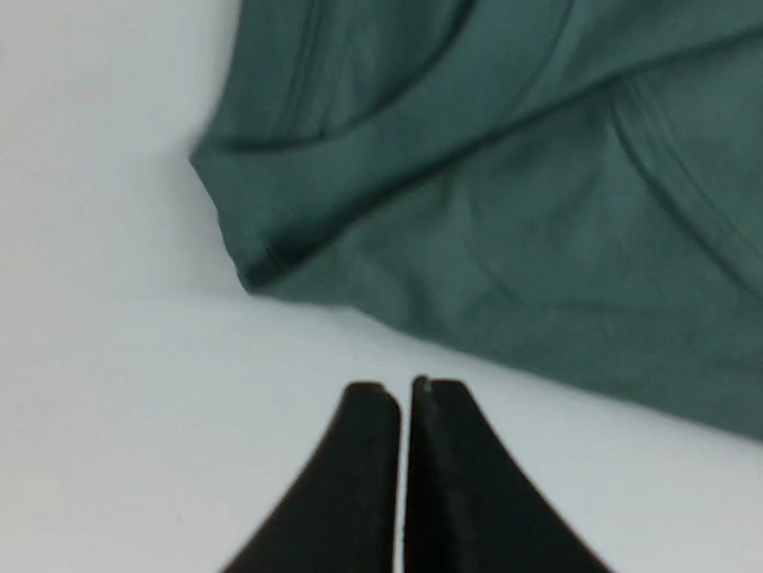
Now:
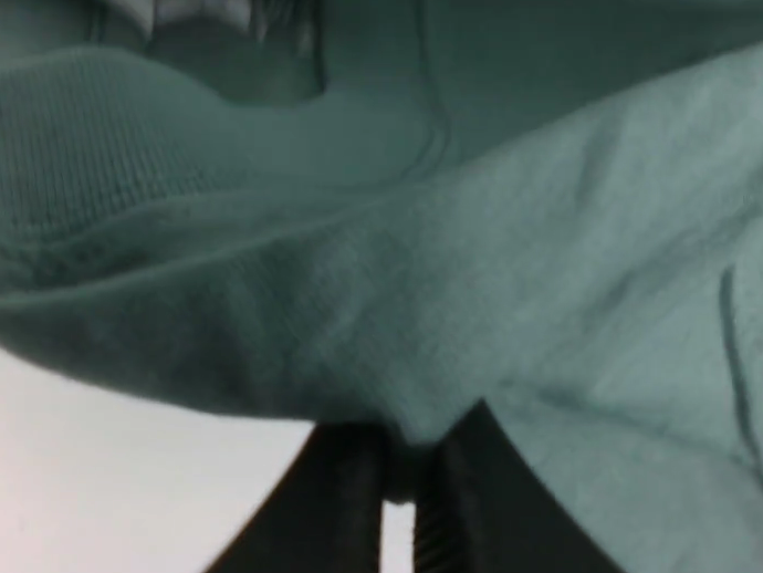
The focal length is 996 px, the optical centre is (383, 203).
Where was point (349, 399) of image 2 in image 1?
on the gripper
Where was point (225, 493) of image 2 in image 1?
hidden
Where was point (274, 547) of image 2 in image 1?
on the gripper
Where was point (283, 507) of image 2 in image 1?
on the gripper
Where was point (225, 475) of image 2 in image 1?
hidden
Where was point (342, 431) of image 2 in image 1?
on the gripper
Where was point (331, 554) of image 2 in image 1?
on the gripper
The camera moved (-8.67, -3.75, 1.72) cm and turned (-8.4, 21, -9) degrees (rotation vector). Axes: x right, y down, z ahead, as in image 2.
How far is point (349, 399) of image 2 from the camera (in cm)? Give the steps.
Same point in image 1: it moves with the camera, so can't triangulate
Depth ≈ 10.5 cm
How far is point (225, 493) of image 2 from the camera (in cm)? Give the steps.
Same point in image 1: hidden, so can't triangulate
Depth ≈ 26.1 cm
